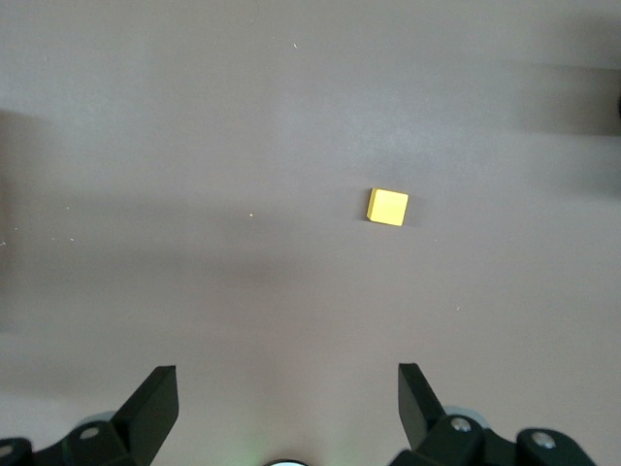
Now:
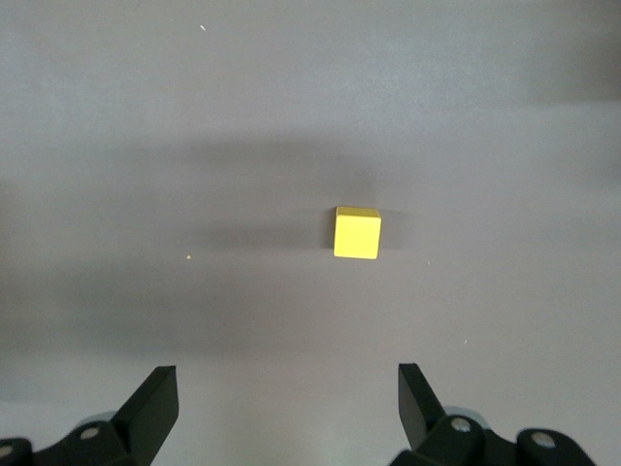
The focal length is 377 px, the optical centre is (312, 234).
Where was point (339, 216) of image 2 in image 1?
[376, 190]
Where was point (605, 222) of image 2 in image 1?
[565, 222]
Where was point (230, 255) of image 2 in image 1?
[284, 217]
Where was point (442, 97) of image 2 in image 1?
[457, 117]
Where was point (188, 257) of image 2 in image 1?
[251, 215]
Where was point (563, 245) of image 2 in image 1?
[534, 236]
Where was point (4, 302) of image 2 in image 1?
[86, 237]
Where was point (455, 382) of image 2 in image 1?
[446, 343]
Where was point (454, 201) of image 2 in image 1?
[459, 193]
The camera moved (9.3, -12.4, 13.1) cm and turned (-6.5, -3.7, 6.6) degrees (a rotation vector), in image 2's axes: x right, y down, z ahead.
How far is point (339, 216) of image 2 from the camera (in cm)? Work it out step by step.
In image 1: (376, 190)
Lens distortion: small
Corrected for the turn = (376, 190) rotated by (6.5, 3.7, -6.6) degrees = (395, 136)
Disparity in y = 136 - 216 = -80 px
Pixels from centre = 136 - 234 = -98 px
Depth = (focal length · move down - pixels from centre · move ahead) / disparity = (377 · (-12.4) - (-98) · 13.1) / (-80) = (-4674.8 - (-1283.8)) / (-80) = -3391 / (-80) = 42.4 cm
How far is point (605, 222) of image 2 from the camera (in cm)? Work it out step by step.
In image 1: (565, 222)
Lens distortion: small
Corrected for the turn = (565, 222) rotated by (6.5, 3.7, -6.6) degrees = (600, 145)
Disparity in y = 145 - 222 = -77 px
Pixels from centre = 145 - 234 = -89 px
Depth = (focal length · move down - pixels from centre · move ahead) / disparity = (377 · (-12.4) - (-89) · 13.1) / (-77) = (-4674.8 - (-1165.9)) / (-77) = -3508.9 / (-77) = 45.6 cm
